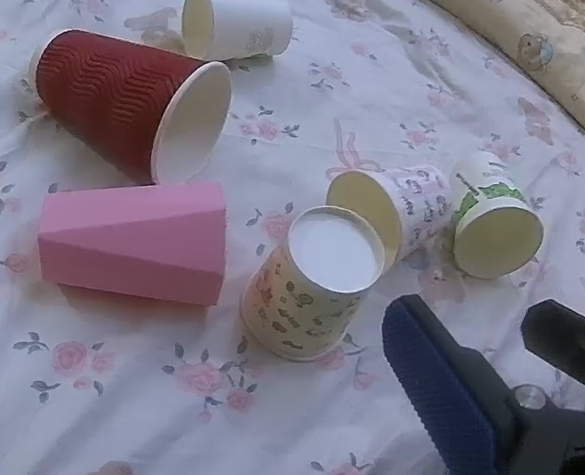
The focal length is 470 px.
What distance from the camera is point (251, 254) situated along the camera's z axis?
303 millimetres

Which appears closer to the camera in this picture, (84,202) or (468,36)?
(84,202)

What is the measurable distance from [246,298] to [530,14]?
52.3 centimetres

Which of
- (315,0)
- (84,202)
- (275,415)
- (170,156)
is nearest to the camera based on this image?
(84,202)

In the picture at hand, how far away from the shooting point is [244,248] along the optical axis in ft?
0.998

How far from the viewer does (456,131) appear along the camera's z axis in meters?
0.442

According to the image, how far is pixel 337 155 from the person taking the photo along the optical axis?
1.225 feet

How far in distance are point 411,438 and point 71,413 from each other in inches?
7.31

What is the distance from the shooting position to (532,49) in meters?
0.503

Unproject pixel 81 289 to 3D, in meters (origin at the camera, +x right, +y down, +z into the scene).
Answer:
(-0.117, 0.032, 0.245)

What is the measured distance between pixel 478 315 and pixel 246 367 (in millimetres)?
174

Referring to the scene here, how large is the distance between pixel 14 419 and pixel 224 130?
0.250 m

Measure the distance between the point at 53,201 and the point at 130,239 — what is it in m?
0.048

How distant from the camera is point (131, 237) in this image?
0.722 ft

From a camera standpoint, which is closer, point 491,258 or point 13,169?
point 13,169

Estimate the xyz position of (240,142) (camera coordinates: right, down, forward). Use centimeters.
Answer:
(-3.9, -7.2, 34.7)

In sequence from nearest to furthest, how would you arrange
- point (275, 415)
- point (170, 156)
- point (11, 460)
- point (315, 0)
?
point (11, 460)
point (275, 415)
point (170, 156)
point (315, 0)

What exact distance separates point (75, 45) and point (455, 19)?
48.1 centimetres

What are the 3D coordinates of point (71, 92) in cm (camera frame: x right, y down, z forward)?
(-13.9, -9.2, 26.5)

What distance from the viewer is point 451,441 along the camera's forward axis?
0.087 m

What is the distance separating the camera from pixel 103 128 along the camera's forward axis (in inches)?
10.38

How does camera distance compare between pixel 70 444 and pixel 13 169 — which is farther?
pixel 13 169

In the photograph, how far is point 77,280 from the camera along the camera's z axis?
22.5 centimetres
